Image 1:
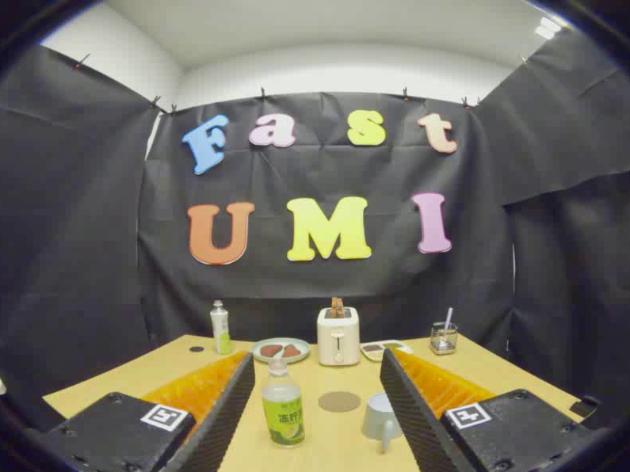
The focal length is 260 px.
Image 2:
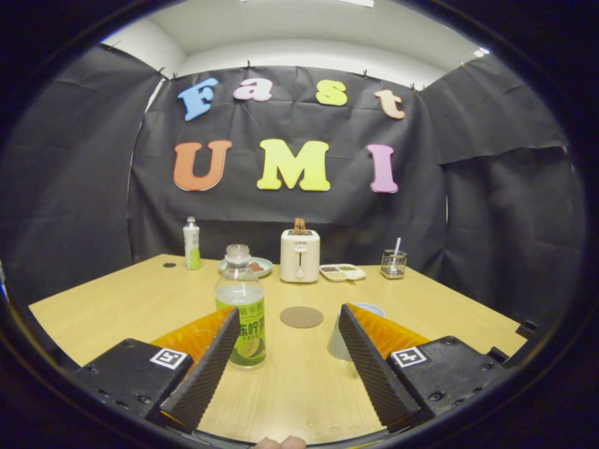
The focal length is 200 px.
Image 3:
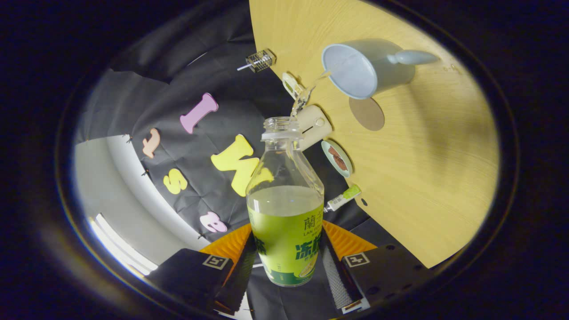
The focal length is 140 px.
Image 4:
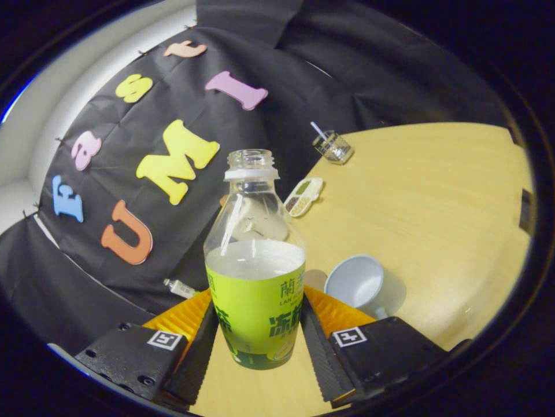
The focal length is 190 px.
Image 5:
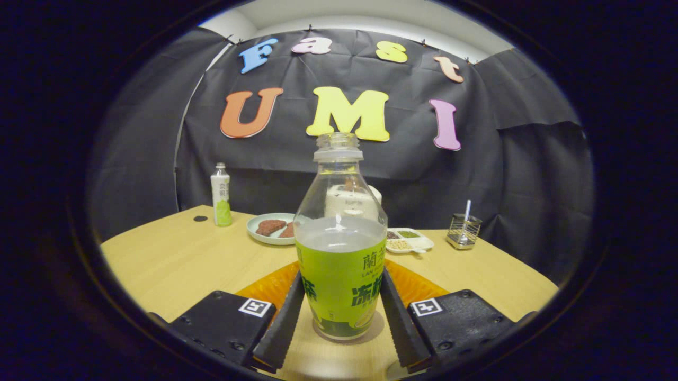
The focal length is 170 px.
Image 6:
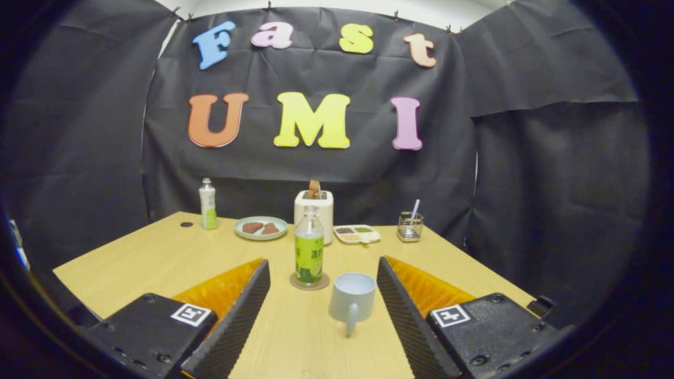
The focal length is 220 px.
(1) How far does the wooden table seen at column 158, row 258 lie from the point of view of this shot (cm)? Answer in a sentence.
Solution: The distance between the lens and the wooden table seen at column 158, row 258 is 41.0 cm.
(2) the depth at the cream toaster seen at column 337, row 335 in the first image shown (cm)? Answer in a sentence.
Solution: The cream toaster seen at column 337, row 335 in the first image shown appears at a camera distance of 65.9 cm.
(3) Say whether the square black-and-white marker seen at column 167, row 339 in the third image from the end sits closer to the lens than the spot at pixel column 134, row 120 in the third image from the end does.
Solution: Yep.
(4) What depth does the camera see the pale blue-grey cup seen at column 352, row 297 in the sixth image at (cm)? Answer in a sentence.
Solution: The distance between the camera and the pale blue-grey cup seen at column 352, row 297 in the sixth image comes out to 32.0 cm.
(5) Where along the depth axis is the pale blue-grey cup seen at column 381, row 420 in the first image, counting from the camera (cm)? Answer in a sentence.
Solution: The camera sees the pale blue-grey cup seen at column 381, row 420 in the first image at a depth of 29.0 cm.
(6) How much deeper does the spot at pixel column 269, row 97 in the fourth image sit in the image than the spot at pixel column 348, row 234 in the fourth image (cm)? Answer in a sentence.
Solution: The spot at pixel column 269, row 97 in the fourth image sits deeper in the scene than the spot at pixel column 348, row 234 in the fourth image, by 32.5 cm.
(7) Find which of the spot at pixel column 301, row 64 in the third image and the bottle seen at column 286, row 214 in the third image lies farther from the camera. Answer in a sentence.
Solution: Between the spot at pixel column 301, row 64 in the third image and the bottle seen at column 286, row 214 in the third image, the one lying at greater depth is the spot at pixel column 301, row 64 in the third image.
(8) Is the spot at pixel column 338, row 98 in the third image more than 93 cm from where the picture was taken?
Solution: Nope.
